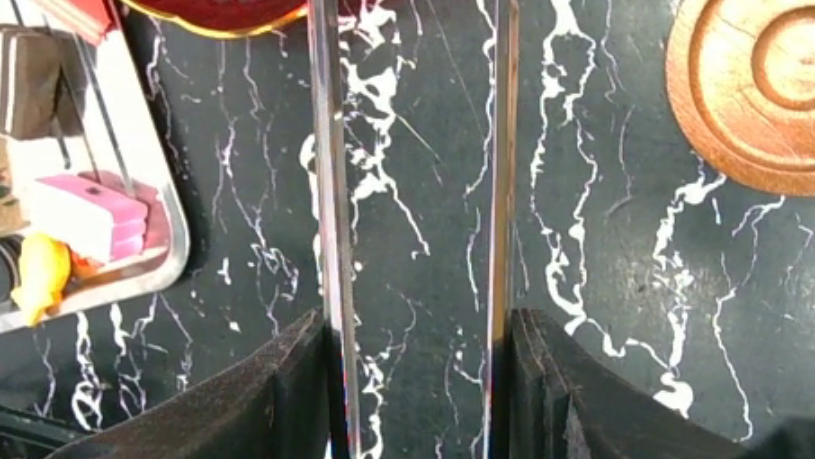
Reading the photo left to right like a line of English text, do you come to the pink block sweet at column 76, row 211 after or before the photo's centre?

before

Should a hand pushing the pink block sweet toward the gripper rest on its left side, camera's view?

yes

